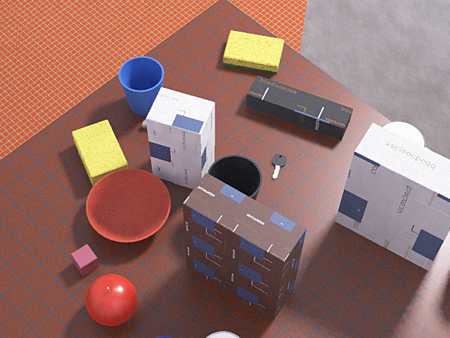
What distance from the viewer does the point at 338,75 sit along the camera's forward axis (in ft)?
6.39

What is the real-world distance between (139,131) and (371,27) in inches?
25.46

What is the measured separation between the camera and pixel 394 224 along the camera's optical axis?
119.0 cm

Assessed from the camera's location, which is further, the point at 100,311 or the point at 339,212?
the point at 339,212

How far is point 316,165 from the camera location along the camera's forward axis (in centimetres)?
133.8

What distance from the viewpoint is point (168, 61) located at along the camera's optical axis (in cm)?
145.2

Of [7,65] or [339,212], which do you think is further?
[7,65]

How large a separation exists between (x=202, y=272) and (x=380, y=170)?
0.31m

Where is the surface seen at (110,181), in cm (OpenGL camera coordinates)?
(-18.5, -2.0, -128.7)

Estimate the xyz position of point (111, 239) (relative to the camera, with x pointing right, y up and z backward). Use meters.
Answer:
(-0.174, -0.108, -1.221)

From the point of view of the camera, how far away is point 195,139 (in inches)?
46.53

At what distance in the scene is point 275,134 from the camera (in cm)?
137.0

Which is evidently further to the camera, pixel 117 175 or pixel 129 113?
pixel 129 113

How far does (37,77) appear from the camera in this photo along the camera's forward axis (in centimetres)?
224.5

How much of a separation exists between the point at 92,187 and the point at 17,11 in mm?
1281

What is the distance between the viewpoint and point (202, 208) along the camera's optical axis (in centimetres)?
106.0

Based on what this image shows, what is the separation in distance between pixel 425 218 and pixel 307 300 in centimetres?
21.8
